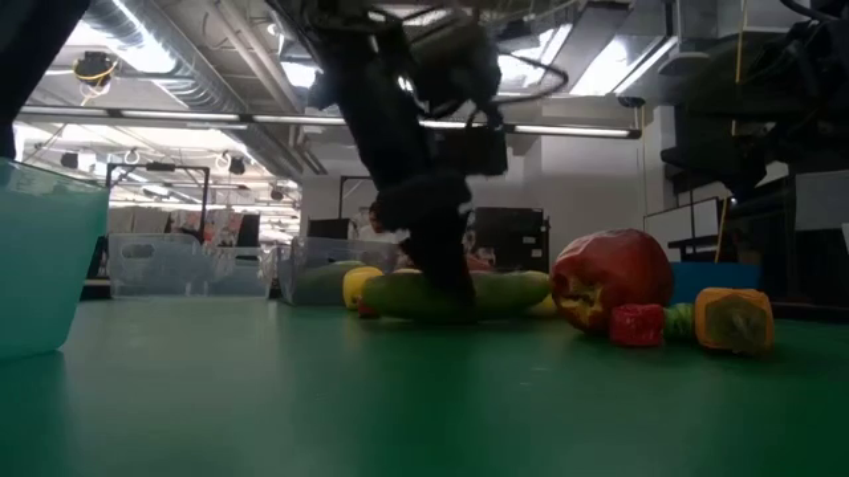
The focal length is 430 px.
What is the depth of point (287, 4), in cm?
35.1
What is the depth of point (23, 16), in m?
0.365
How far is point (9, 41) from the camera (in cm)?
36.3
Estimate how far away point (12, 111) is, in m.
0.391
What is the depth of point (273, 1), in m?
0.366
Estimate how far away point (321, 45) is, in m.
0.342
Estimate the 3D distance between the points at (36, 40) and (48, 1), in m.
0.035
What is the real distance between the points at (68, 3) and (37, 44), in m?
0.045
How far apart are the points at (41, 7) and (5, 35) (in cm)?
3.7
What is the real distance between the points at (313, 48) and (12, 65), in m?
0.266
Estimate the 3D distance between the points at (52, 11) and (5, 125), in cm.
11.1
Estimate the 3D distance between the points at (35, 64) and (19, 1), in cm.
4.9
